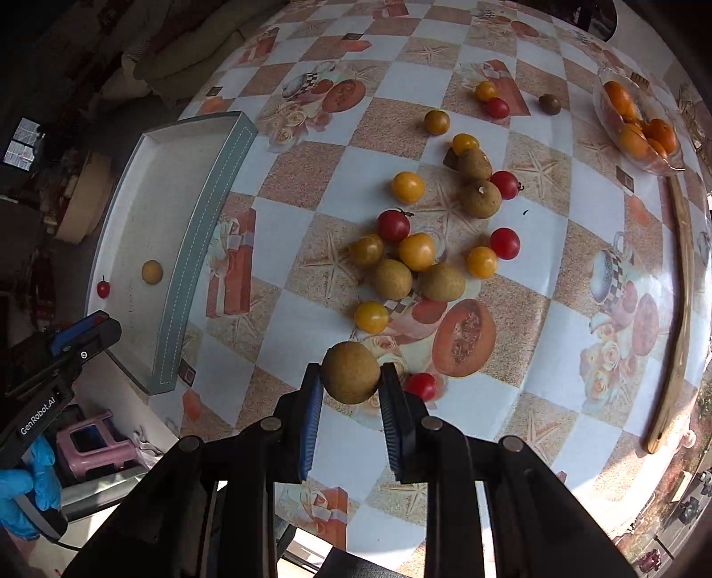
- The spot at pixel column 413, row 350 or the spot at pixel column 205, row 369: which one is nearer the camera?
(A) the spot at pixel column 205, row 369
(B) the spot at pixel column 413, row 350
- B
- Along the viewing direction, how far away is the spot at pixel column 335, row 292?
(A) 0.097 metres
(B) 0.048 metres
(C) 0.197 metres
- C
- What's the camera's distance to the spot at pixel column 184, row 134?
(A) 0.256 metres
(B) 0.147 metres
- A
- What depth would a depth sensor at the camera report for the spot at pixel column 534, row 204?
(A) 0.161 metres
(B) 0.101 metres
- A
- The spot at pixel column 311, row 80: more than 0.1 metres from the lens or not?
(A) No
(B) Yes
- B
